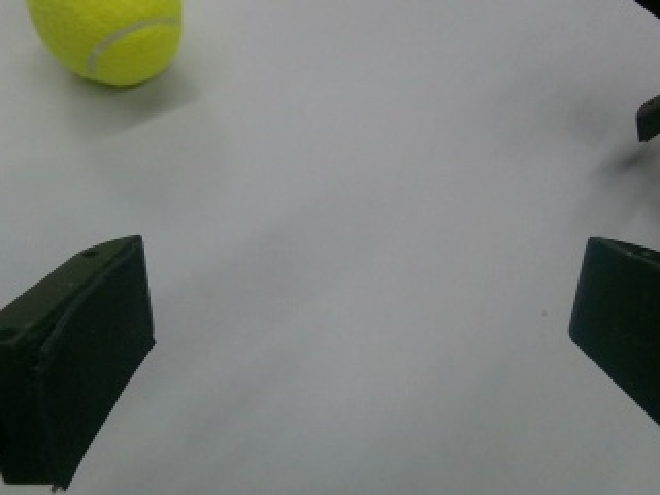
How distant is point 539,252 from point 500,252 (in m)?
0.026

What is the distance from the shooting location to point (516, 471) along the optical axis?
0.191 m

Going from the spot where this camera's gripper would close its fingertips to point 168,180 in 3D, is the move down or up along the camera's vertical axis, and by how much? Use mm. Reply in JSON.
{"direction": "up", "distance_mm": 34}

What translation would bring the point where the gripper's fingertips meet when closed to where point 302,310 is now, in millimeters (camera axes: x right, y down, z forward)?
(-18, 26, 86)

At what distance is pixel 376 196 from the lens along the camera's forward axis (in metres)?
0.237

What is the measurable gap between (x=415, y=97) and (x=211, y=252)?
6.49 inches

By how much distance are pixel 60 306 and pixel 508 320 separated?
20.7 cm

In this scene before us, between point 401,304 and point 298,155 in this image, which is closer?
point 401,304

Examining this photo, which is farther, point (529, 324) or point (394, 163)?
point (394, 163)

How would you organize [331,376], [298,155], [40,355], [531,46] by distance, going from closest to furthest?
[40,355]
[331,376]
[298,155]
[531,46]

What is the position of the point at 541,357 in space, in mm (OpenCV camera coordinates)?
(103, 54, 221)

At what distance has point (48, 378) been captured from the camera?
2.37 inches

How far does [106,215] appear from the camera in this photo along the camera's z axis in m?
0.192

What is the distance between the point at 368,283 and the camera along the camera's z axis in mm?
213

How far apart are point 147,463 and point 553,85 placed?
34.4 cm

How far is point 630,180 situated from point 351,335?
0.760 ft

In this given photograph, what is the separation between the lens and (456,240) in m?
0.239

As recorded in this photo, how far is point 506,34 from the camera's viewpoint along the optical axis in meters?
0.342

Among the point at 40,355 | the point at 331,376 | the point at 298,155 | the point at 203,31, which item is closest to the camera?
the point at 40,355

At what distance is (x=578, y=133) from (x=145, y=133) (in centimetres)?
27.8

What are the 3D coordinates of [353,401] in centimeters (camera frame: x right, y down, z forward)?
(1.0, 6.4, 18.6)

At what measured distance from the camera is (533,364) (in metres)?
0.218

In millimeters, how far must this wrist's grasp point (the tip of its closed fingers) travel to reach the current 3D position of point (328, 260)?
101

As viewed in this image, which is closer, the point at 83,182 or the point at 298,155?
the point at 83,182

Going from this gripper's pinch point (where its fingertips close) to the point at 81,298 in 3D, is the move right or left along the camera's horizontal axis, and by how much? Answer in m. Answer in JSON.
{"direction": "left", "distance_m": 0.045}

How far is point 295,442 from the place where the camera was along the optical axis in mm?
173

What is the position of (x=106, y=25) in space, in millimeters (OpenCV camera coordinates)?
(-91, -90, 178)
